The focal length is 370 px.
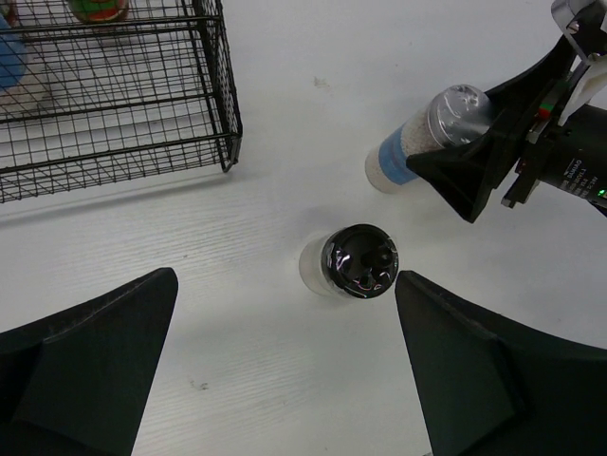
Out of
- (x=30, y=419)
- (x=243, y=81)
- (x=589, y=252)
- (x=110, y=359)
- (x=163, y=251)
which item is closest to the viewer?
(x=30, y=419)

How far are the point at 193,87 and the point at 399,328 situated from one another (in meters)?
0.350

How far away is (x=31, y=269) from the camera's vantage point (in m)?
0.346

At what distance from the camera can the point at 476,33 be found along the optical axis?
0.496 meters

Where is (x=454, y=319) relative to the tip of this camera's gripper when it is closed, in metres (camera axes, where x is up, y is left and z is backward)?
(-0.005, -0.044, 0.057)

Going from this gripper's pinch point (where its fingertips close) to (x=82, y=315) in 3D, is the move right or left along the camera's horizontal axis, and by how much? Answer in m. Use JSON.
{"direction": "left", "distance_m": 0.050}

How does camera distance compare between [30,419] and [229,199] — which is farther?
[229,199]

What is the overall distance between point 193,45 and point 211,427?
400mm

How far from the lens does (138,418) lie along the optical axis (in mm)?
118

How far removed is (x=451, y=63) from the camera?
0.481m

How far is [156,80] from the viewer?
1.286 ft

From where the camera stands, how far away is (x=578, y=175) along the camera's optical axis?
0.777 feet

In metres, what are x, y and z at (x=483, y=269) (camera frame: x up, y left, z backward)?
(-0.043, -0.224, -0.450)

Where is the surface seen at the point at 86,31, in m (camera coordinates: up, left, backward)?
(0.205, 0.216, -0.373)

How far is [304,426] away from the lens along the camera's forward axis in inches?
14.97

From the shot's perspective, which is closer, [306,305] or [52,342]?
[52,342]

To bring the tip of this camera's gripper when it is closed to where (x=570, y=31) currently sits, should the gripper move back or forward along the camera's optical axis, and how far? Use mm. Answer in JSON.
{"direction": "forward", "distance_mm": 42}

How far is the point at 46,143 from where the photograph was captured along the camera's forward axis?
0.362 meters

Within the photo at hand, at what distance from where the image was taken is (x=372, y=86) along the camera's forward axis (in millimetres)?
450

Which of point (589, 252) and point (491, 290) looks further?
point (589, 252)

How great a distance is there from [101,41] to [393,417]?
0.509 metres

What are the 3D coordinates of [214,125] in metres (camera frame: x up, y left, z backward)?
(0.117, 0.091, -0.400)

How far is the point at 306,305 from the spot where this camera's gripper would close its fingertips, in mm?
255

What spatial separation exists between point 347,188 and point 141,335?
33.5 centimetres

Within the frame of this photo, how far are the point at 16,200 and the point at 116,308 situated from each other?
1.102 feet

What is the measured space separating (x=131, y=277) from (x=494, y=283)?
0.414m

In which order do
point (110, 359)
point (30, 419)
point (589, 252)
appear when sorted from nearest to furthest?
point (30, 419)
point (110, 359)
point (589, 252)
